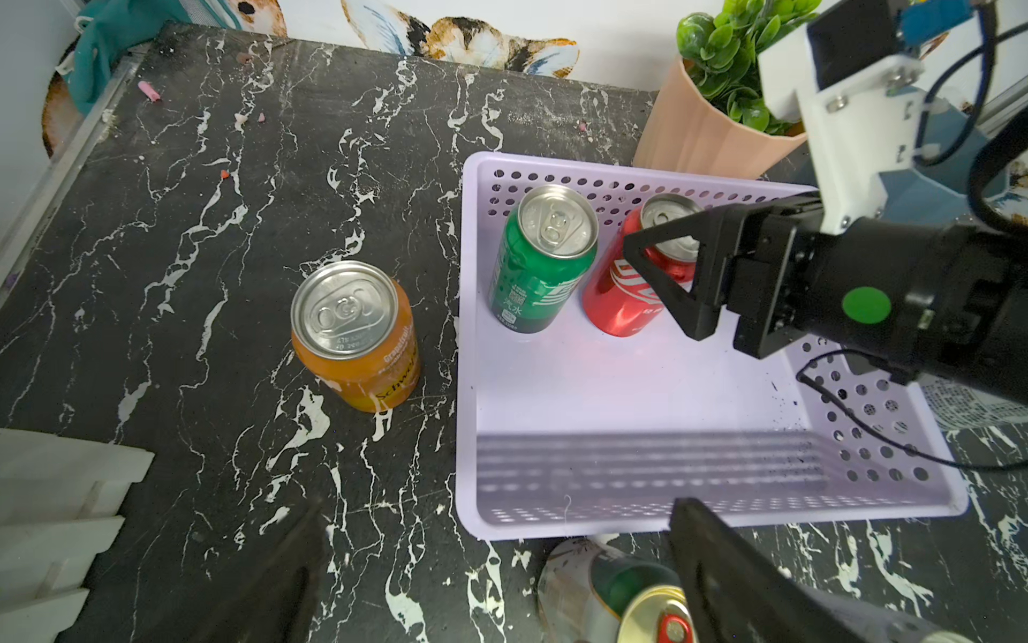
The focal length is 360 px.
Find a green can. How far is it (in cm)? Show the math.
Position in the image: (547, 246)
Opposite edges: (503, 233), (577, 284)
Size in the image = sqrt((577 - 503)**2 + (284 - 233)**2) = 90 px
Actual size ~ 5.8 cm
Distance from the camera = focal length * actual size / size in the image = 360 * 5.8 / 90 = 23.2 cm
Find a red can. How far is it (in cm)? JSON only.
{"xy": [622, 304], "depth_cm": 28.5}
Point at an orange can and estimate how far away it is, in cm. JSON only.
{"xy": [355, 342], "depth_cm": 18.5}
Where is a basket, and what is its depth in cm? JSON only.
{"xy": [601, 425], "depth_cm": 30.1}
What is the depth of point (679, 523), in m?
0.087
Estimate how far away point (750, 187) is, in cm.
32.2
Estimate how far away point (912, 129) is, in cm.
15.4
